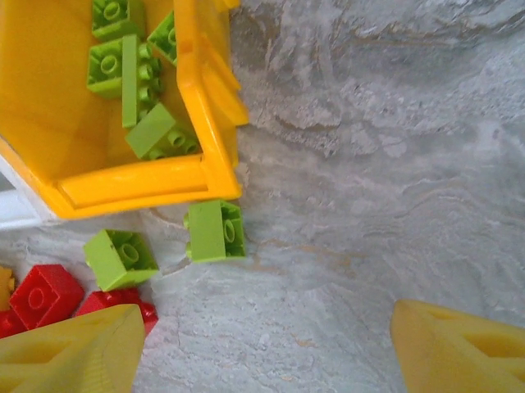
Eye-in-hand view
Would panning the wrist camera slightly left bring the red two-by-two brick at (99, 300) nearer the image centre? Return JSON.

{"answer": "yes"}

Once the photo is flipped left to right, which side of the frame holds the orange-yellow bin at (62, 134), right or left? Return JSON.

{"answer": "right"}

